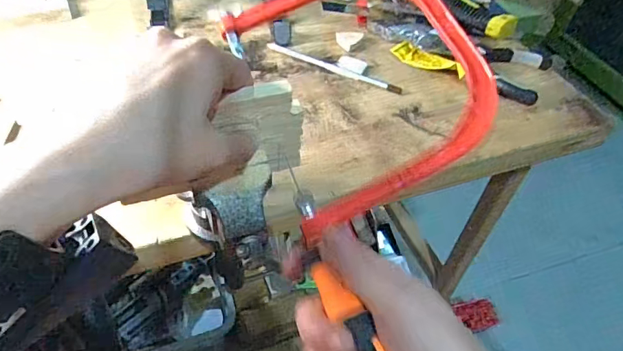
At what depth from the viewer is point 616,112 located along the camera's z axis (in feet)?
4.658

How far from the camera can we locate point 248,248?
28.5cm

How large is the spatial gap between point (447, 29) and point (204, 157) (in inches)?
6.96

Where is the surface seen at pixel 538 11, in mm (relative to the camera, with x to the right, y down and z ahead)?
(712, -514, 1450)

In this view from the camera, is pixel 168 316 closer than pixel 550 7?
Yes

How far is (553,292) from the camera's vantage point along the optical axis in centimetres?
130.2

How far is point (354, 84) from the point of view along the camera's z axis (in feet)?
1.682

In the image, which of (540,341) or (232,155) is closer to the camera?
(232,155)

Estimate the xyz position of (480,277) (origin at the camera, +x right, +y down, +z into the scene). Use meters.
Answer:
(0.538, 0.325, 1.475)

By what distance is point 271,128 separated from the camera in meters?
0.288

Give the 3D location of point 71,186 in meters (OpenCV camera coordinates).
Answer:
(-0.098, 0.005, 0.189)

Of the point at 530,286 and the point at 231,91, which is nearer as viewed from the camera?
the point at 231,91

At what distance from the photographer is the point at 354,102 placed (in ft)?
1.619

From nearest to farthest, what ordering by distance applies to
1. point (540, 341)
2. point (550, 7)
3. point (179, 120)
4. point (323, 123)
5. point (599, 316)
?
1. point (179, 120)
2. point (323, 123)
3. point (599, 316)
4. point (540, 341)
5. point (550, 7)

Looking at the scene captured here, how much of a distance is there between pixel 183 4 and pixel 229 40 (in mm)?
311

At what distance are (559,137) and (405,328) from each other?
1.186 feet

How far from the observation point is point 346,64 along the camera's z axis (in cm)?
52.6

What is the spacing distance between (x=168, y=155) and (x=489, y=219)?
0.580 metres

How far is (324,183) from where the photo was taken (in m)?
0.418

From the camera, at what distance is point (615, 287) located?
45.71 inches

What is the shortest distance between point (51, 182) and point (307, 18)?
1.528 feet

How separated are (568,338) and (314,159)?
42.69 inches

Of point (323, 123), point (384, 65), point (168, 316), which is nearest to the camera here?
point (323, 123)
